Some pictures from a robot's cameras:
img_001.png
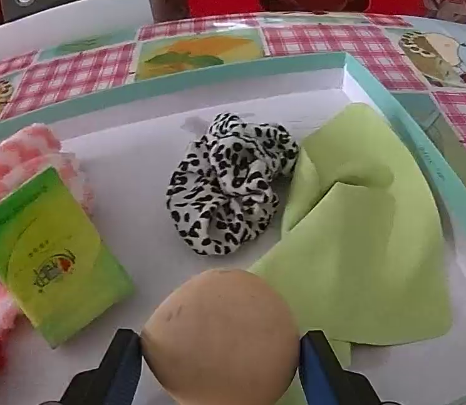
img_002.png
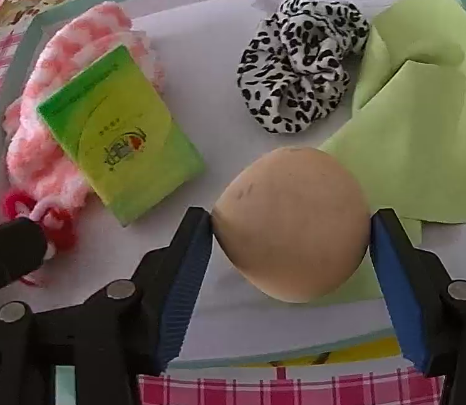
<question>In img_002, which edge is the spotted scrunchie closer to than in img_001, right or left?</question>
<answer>right</answer>
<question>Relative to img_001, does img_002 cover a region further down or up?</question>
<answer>down</answer>
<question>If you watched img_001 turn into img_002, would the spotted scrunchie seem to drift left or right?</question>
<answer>right</answer>
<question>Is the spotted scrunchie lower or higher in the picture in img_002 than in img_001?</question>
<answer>higher</answer>
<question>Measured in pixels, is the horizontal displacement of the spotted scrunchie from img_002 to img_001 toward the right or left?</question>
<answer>left</answer>
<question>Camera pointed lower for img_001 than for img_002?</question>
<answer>no</answer>
